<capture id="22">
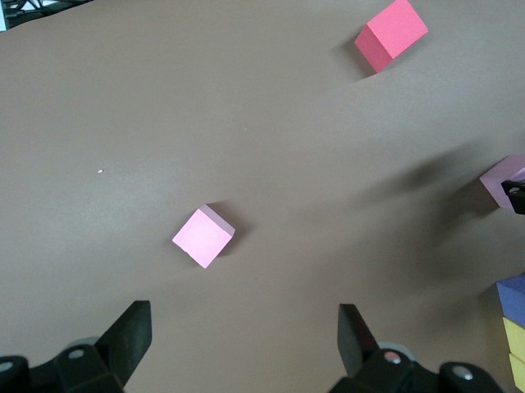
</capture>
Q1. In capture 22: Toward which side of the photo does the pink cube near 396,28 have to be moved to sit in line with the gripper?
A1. Left.

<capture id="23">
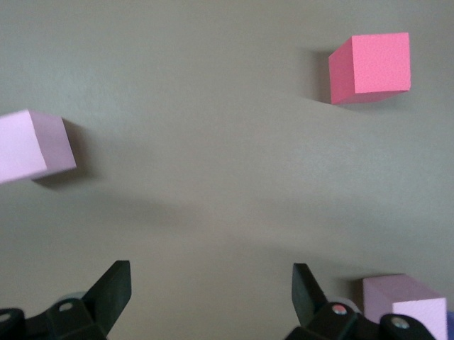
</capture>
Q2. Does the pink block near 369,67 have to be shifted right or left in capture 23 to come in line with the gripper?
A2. Left.

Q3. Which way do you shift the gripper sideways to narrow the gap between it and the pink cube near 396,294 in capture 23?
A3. Right.

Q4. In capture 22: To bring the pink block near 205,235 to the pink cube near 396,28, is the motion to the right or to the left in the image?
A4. Right.

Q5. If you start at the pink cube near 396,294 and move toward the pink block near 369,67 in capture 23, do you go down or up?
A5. Up.

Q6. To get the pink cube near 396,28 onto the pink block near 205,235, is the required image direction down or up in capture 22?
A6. Down.

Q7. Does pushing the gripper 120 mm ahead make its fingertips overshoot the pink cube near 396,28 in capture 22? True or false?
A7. False.

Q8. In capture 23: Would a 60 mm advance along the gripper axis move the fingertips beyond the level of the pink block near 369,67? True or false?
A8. False.

